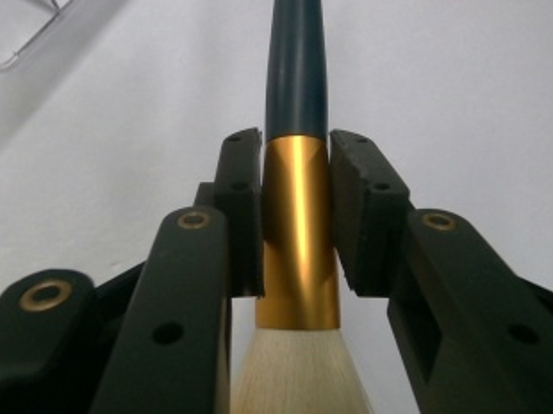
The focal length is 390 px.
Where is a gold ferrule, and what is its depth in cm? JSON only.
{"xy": [297, 306], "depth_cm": 8.4}
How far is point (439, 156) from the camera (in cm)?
19.6
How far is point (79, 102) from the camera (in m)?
0.18
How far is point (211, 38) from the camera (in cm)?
20.2
